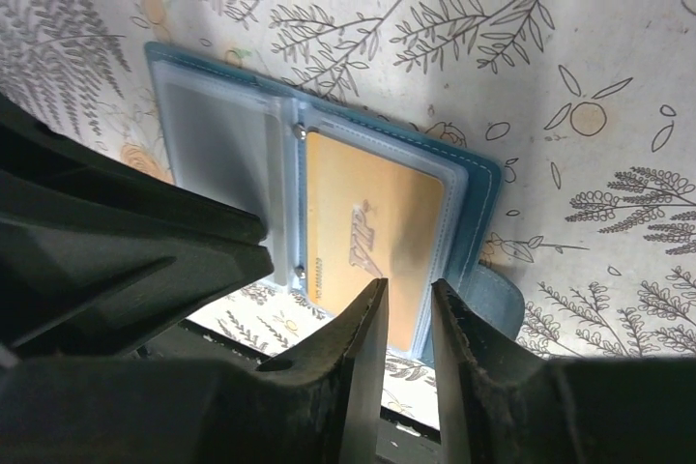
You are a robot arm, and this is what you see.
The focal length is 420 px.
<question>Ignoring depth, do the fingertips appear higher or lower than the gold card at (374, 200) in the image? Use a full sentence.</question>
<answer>In the image, the fingertips appear lower than the gold card at (374, 200).</answer>
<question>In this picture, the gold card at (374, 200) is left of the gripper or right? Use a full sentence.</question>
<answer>To grasp the gold card, the jaws have to slide left.</answer>
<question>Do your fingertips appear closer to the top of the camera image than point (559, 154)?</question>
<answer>No.</answer>
